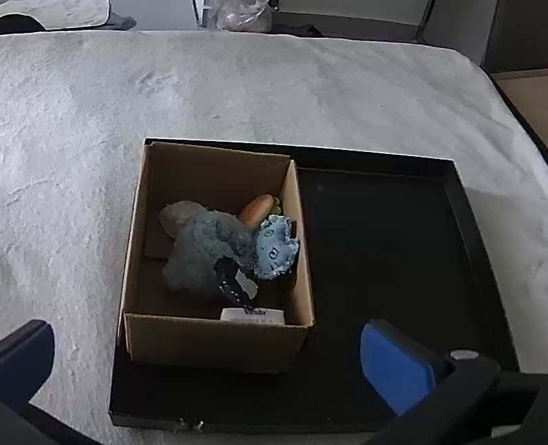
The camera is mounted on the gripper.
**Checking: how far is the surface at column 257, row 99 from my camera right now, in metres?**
0.715 m

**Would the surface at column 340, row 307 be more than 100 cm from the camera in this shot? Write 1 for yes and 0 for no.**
0

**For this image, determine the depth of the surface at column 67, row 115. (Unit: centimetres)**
62.8 cm

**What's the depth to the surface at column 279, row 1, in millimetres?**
1667 mm

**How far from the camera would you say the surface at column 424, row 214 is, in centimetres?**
59.9 cm

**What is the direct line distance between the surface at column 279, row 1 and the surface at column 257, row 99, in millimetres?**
1125 mm

